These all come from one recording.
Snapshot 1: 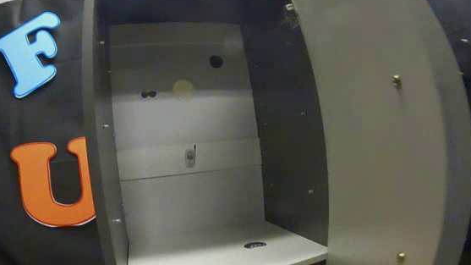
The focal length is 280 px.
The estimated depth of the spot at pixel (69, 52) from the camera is 696 millimeters.
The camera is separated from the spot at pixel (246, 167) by 595 millimeters.
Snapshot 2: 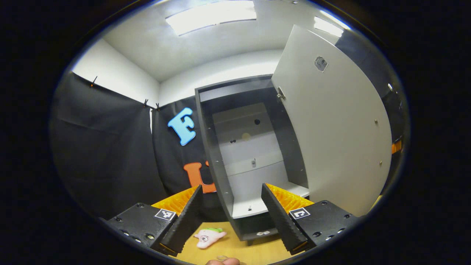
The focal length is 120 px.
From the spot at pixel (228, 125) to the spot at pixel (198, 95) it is 138 millimeters.
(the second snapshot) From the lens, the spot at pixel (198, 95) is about 202 millimeters away.
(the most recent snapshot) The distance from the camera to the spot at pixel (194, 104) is 950 millimeters.
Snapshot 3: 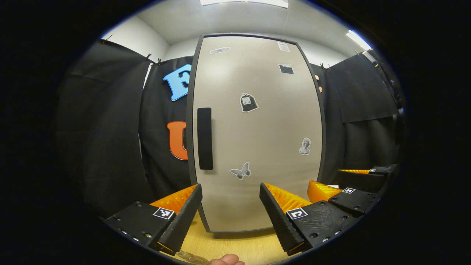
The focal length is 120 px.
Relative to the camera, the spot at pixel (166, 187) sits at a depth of 696 millimeters.
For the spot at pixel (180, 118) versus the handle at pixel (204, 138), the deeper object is the spot at pixel (180, 118).
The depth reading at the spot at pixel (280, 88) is 256 millimeters.
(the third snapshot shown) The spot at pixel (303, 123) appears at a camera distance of 256 millimeters.
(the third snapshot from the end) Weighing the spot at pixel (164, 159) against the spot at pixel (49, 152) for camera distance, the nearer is the spot at pixel (164, 159).
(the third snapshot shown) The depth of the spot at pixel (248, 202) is 257 millimeters.
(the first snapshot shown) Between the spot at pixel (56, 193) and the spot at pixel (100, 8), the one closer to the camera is the spot at pixel (100, 8).
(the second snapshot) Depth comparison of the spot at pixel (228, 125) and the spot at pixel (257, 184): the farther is the spot at pixel (228, 125).
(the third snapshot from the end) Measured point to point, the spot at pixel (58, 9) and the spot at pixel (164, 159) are 728 millimeters apart.
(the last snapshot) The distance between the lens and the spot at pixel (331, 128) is 685 millimeters.
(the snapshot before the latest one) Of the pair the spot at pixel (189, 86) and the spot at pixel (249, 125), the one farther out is the spot at pixel (189, 86).
